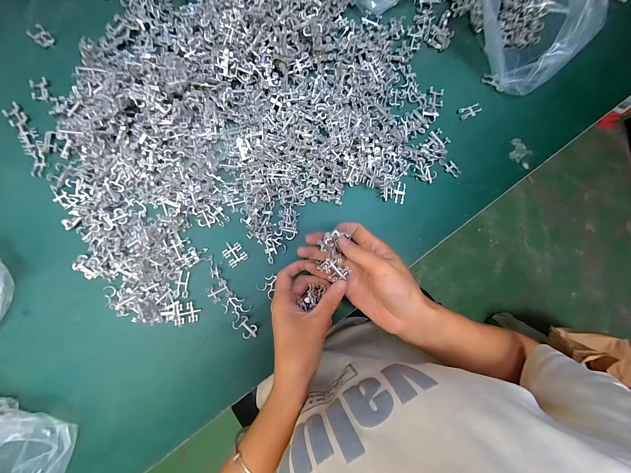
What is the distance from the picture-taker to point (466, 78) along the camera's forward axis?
386mm

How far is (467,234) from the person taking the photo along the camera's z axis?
3.728 ft

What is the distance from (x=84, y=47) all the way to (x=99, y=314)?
13.17 inches

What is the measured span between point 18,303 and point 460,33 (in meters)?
0.69

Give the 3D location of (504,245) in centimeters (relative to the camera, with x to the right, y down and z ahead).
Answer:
(81.1, 3.9, 115.1)

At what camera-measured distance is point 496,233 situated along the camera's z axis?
45.44 inches

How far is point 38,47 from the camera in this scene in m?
0.34

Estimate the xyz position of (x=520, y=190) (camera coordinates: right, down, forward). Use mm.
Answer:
(884, -200, 1153)

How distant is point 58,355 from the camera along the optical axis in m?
0.33

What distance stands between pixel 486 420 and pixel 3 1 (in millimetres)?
689

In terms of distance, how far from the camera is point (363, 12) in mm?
382

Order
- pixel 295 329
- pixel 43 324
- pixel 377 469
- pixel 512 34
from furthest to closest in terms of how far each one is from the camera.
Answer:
1. pixel 512 34
2. pixel 43 324
3. pixel 295 329
4. pixel 377 469

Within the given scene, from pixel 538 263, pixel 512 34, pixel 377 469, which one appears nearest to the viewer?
pixel 377 469

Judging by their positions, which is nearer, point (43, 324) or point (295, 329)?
point (295, 329)

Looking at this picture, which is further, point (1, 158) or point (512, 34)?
point (512, 34)

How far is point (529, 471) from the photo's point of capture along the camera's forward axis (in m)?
0.15

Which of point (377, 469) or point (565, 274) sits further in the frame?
point (565, 274)

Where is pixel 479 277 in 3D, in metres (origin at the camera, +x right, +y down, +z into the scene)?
(0.688, 0.171, 1.123)

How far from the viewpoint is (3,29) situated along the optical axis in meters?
0.34

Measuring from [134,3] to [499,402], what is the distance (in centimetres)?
58.1

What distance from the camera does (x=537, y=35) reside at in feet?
1.25

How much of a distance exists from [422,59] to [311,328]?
39.6 centimetres

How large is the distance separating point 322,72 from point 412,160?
169 millimetres
